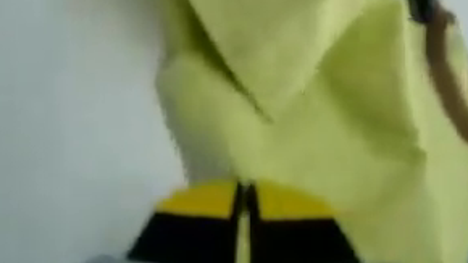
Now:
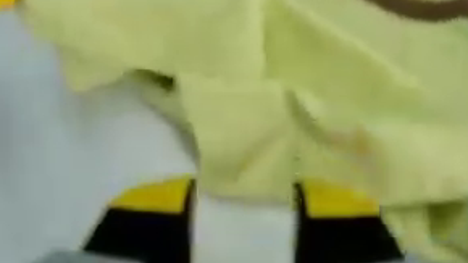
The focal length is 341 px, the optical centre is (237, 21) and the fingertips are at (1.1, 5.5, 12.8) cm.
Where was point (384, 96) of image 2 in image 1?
[402, 196]
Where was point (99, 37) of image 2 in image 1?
out of view
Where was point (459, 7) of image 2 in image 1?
out of view
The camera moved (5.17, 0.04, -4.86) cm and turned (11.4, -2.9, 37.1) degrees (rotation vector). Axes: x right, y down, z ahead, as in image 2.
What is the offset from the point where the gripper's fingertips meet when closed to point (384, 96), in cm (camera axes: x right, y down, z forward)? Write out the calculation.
In image 1: (402, 196)
Lens distortion: too large to triangulate
Estimated depth ~ 17.9 cm
Right of the camera ~ 8.4 cm
Down from the camera ~ 4.3 cm
From the fingertips = (right, down, depth) - fingertips = (8.4, 4.3, 17.9) - (1.1, 5.5, 12.8) = (7.3, -1.2, 5.1) cm
Is that point where the fingertips would close? no
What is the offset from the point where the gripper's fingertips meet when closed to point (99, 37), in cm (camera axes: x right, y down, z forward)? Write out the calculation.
In image 1: out of view, so can't triangulate
Estimated depth ~ 21.0 cm
Right of the camera ~ -9.1 cm
Down from the camera ~ 1.1 cm
From the fingertips = (right, down, depth) - fingertips = (-9.1, 1.1, 21.0) - (1.1, 5.5, 12.8) = (-10.2, -4.4, 8.2) cm
Is that point where the fingertips would close? no
